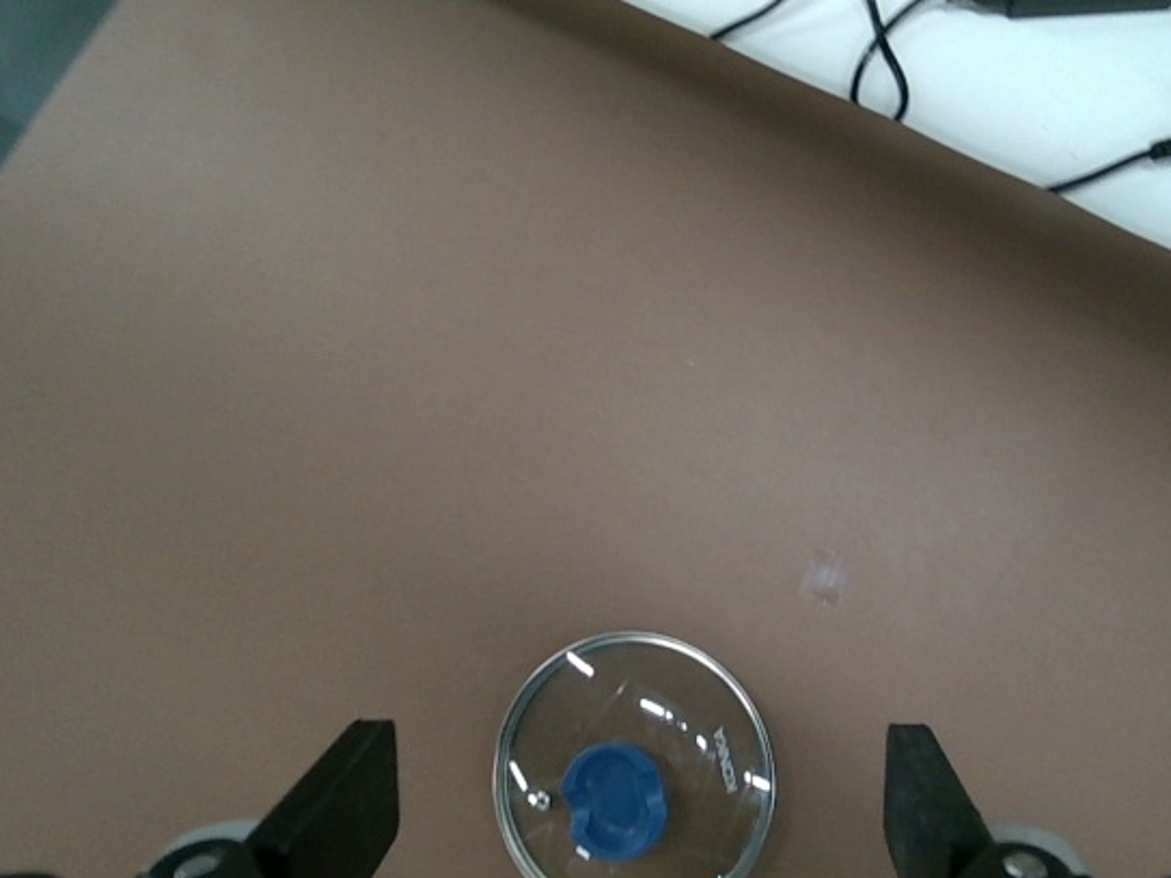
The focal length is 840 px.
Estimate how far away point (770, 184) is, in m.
0.561
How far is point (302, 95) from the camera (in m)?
0.618
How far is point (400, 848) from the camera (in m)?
0.518
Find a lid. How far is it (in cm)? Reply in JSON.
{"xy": [635, 803], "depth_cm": 46.0}
